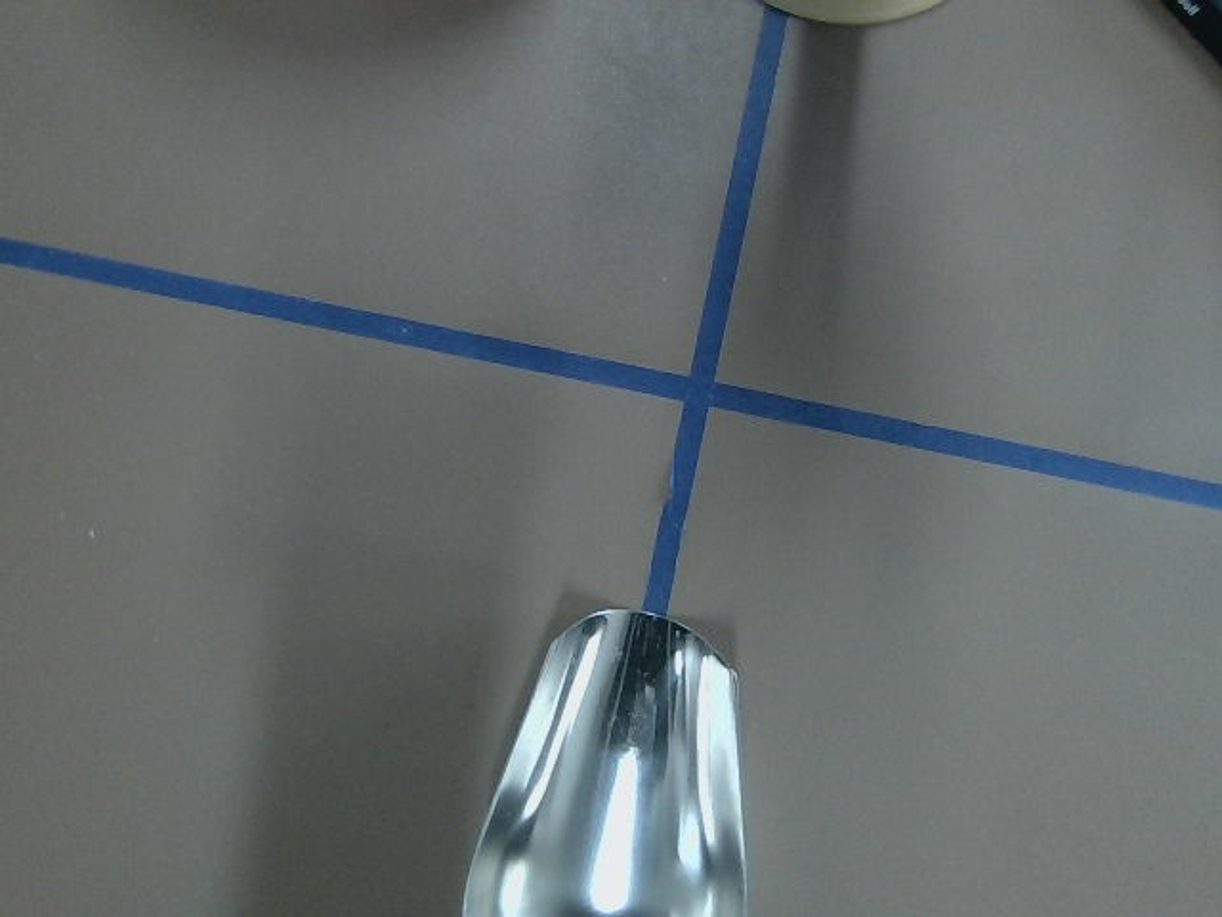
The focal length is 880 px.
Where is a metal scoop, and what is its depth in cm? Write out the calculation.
Location: (617, 803)
Endpoints: (506, 764), (737, 764)
Apparent size = 737 - 506 = 231 px
True size ≈ 8.5 cm
Distance from the camera = focal length · true size / apparent size = 880 · 8.5 / 231 = 32.4 cm
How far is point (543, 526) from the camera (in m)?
0.343
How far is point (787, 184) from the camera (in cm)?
35.1
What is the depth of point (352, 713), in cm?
33.8
